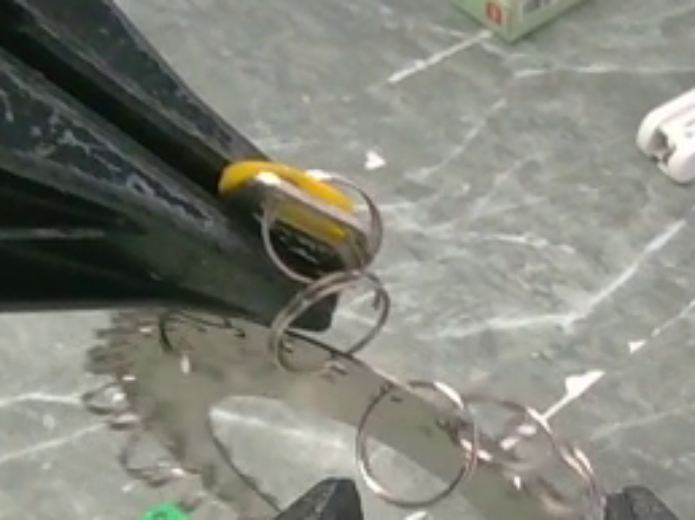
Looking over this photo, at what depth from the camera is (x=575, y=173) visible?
0.586 meters

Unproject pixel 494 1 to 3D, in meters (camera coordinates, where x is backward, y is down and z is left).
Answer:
(-0.645, -0.153, -0.089)

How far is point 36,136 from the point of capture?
0.524 ft

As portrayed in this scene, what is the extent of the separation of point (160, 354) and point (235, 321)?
2.5 cm

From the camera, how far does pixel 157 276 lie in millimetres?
191

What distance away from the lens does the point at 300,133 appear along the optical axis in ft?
2.014

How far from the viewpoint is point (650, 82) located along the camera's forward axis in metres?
0.629

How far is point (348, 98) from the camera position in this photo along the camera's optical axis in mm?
630

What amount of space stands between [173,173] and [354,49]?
1.637 feet

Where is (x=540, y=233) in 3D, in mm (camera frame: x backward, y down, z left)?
(-559, -14, -102)

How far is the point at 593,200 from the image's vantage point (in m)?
0.572

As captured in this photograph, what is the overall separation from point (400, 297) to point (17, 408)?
18.5cm

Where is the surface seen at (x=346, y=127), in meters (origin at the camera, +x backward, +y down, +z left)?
(-0.616, -0.073, -0.001)

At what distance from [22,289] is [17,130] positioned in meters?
0.046

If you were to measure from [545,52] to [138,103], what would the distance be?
51.4cm

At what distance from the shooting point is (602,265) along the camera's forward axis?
543mm

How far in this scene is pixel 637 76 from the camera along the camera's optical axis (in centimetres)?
63.3
